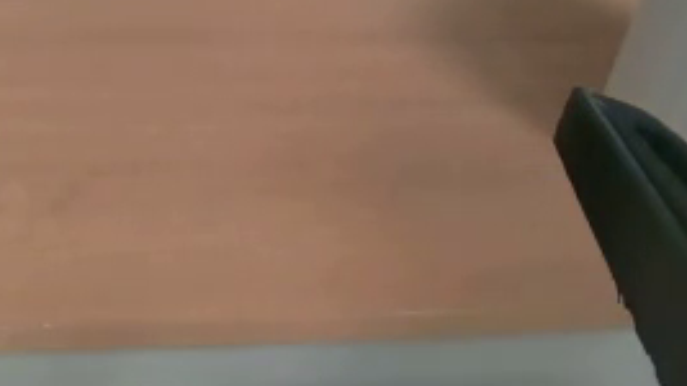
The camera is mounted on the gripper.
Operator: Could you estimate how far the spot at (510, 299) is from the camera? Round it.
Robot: 0.44 metres
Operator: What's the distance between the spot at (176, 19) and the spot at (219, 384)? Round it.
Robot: 0.29 metres
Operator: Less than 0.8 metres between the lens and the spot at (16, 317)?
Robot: yes
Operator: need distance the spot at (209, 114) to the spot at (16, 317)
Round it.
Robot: 0.19 metres
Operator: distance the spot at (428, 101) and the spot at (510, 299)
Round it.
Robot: 0.16 metres
